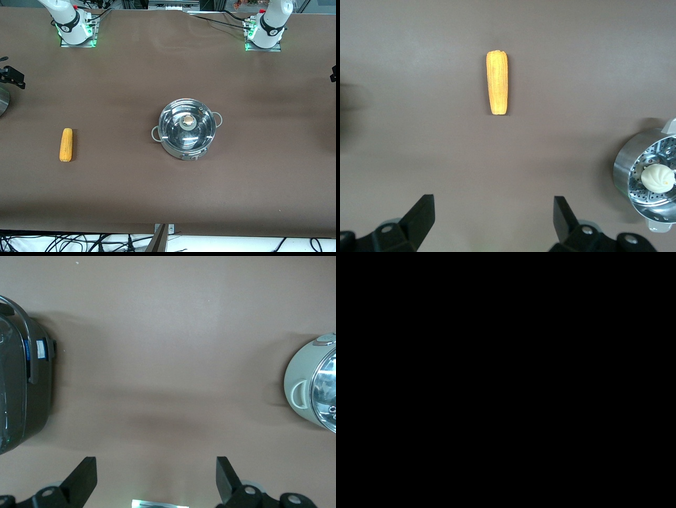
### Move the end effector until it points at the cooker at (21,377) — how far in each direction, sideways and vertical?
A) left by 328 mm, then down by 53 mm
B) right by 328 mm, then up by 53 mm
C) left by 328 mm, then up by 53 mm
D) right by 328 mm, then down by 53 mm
C) left by 328 mm, then up by 53 mm

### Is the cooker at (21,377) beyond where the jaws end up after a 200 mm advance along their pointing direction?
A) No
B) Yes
B) Yes

